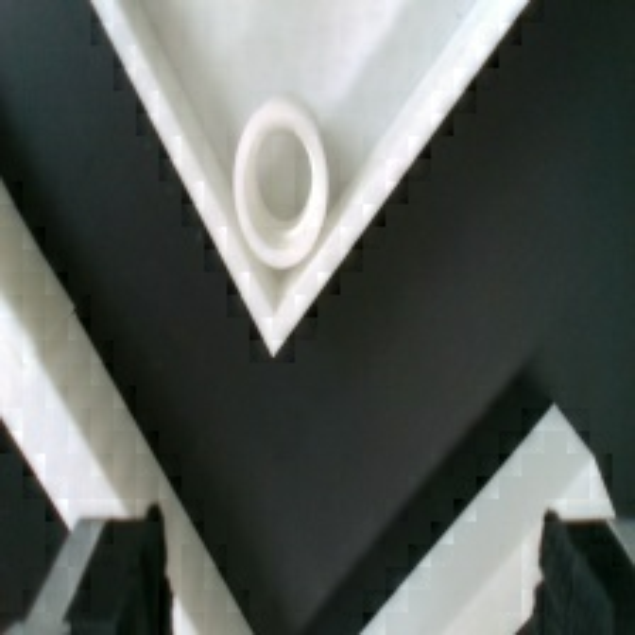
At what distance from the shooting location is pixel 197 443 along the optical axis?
0.20 meters

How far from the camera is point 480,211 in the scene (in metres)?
0.19

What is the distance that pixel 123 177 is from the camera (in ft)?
0.60

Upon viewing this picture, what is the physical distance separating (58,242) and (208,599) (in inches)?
4.07

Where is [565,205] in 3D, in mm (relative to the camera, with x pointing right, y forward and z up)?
(104, 192, 26)

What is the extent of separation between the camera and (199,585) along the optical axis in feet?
0.61

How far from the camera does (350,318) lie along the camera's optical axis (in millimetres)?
195

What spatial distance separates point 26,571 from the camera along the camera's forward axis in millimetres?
209

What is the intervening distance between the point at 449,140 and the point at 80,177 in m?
0.15

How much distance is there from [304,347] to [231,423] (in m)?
0.04

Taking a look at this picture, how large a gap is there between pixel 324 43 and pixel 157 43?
0.06 metres

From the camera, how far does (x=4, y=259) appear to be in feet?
0.55

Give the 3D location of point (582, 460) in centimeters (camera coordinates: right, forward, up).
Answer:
(11.0, 19.1, -3.5)

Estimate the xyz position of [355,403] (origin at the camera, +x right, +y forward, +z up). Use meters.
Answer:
(0.015, 0.202, -0.023)

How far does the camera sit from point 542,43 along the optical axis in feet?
0.59

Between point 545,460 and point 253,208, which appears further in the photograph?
point 545,460

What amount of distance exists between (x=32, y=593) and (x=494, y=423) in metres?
0.22

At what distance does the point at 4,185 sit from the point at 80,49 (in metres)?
0.05

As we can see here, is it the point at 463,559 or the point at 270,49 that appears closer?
the point at 270,49

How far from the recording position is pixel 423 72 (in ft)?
0.59
